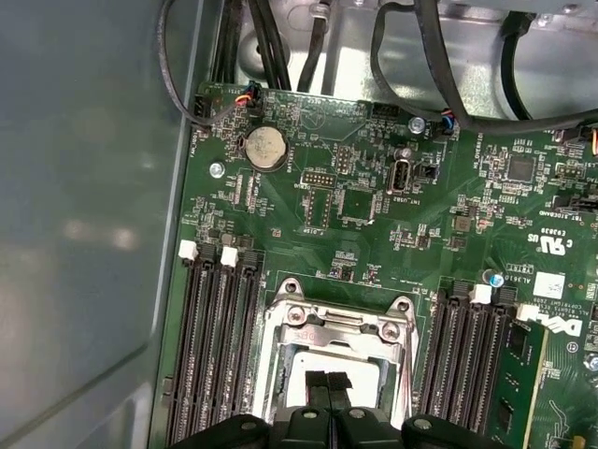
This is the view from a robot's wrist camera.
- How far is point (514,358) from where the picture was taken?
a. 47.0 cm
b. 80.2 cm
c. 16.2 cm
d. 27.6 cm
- c
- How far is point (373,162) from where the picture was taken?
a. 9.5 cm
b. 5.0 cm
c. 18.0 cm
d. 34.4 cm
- c
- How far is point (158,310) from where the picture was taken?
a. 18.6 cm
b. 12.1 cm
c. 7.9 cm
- a
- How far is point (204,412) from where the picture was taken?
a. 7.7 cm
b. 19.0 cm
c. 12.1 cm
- b
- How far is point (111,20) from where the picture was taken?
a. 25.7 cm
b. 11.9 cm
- b
